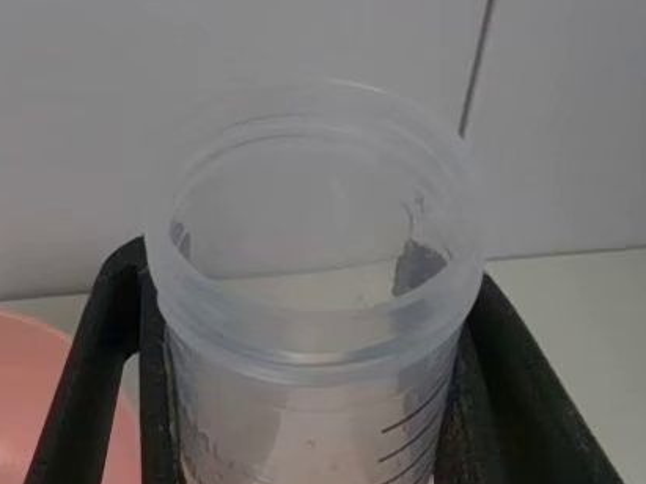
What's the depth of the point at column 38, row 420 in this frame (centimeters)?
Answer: 37.5 centimeters
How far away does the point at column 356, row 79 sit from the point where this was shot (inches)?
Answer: 15.9 inches
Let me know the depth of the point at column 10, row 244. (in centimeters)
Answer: 43.6 centimeters
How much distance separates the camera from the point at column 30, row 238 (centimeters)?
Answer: 43.7 centimeters
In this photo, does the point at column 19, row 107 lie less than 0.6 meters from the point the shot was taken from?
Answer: Yes
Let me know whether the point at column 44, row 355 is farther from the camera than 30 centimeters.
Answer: Yes
